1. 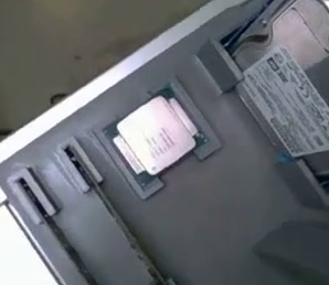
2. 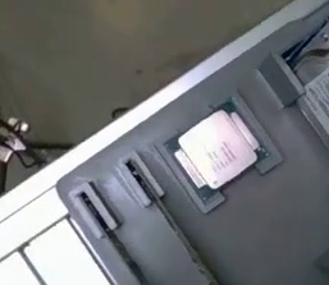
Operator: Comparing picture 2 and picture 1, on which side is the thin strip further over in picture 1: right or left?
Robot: left
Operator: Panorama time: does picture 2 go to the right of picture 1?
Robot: no
